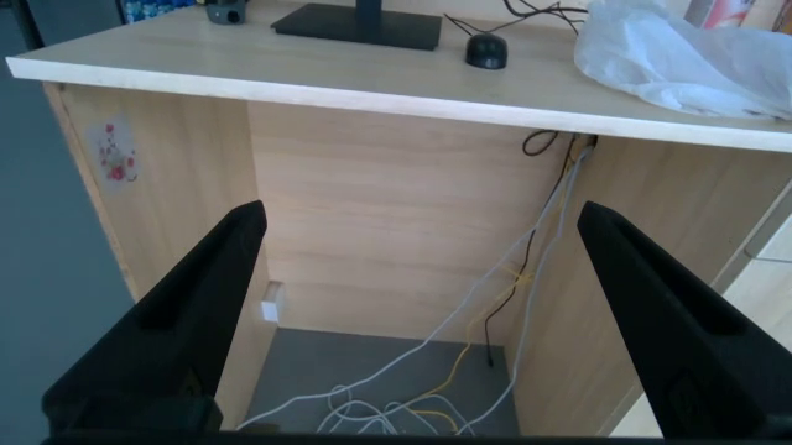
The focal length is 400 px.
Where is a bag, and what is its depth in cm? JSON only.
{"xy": [693, 56], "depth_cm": 39.2}
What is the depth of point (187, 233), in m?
0.705
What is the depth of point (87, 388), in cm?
6.6
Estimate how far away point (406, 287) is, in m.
1.157
